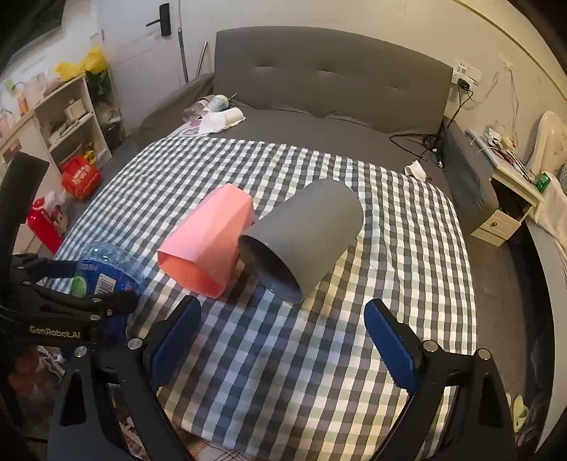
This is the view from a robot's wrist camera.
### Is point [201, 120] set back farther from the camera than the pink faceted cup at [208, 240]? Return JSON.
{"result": true}

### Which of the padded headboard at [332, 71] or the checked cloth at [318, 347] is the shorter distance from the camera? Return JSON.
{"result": "checked cloth"}

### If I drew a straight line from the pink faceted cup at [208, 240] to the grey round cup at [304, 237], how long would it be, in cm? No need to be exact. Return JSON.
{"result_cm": 7}

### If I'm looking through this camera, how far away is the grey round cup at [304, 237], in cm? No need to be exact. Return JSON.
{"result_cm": 15}

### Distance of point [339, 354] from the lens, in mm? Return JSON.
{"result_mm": 160}

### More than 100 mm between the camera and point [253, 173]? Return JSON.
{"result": true}

